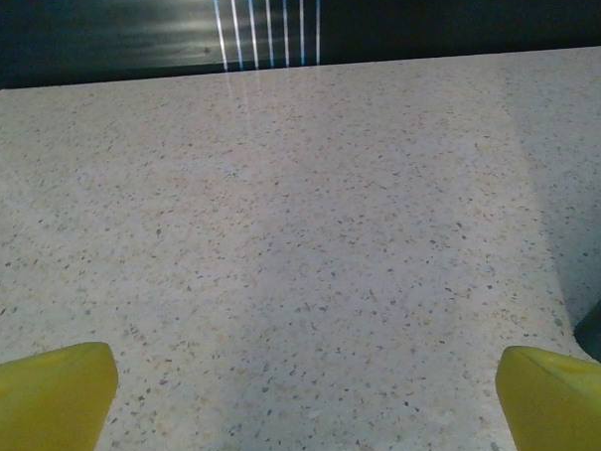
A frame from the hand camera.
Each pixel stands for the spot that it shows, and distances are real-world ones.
Operator: Report the point-to-point distance between the point at (x=583, y=394) and the point at (x=479, y=382).
Robot: Approx. 14.4 cm.
Operator: Report the point-to-point distance between the point at (x=100, y=223) and the point at (x=473, y=159).
Robot: Approx. 29.9 cm.
Operator: Report the point-to-point distance between the point at (x=568, y=415) and the point at (x=54, y=186).
Robot: Approx. 35.7 cm.
Operator: Compared with the point at (x=399, y=181), is the point at (x=568, y=415) farther from the camera?
Robot: No.
Operator: What's the z-distance of the point at (x=100, y=223) from the camera?
Robot: Approx. 28.2 cm.
Operator: In this picture, how far from the camera is the point at (x=473, y=159)?
Robot: Approx. 32.3 cm.
Operator: Along the viewing direction, how far away is the point at (x=583, y=394)?
Robot: Approx. 6.7 cm.
